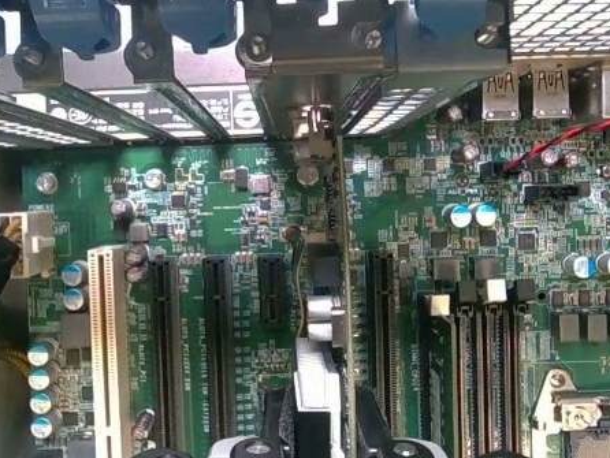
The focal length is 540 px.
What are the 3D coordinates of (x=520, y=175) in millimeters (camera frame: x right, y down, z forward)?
(82, -21, 208)

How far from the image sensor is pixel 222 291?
203 mm

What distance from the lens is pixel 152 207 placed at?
204 millimetres

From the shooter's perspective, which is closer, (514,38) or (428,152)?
(514,38)

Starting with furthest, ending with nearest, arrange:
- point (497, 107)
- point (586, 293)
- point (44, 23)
point (586, 293) > point (497, 107) > point (44, 23)

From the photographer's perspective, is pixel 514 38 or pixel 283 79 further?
pixel 514 38

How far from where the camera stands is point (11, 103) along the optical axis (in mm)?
115

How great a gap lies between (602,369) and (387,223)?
0.100m

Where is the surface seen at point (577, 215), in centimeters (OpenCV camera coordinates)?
(10.4, -0.5, 21.1)

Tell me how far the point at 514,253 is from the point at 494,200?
0.072 feet

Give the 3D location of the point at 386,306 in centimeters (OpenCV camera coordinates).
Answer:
(3.0, 2.9, 20.6)

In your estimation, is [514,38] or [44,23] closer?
[44,23]

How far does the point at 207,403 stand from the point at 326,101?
0.447 ft

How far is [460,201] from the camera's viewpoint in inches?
8.23

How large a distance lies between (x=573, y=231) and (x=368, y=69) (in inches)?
5.87

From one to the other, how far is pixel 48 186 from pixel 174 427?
0.344ft

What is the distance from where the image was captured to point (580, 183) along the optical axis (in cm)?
20.9

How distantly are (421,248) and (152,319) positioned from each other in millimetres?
106

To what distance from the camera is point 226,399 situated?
0.209 m

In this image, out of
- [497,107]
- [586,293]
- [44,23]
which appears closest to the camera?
[44,23]

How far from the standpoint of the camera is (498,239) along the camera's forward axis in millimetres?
210

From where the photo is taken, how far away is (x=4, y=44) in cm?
9.0

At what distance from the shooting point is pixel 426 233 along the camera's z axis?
0.687 feet
